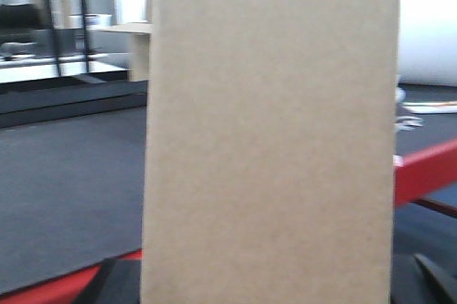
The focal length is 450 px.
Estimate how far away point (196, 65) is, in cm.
9.2
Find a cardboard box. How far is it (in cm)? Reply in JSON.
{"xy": [272, 167], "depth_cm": 9.4}
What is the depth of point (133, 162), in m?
1.058
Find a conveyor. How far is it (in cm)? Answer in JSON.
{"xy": [45, 186], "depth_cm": 86.1}
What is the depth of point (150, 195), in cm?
9.3
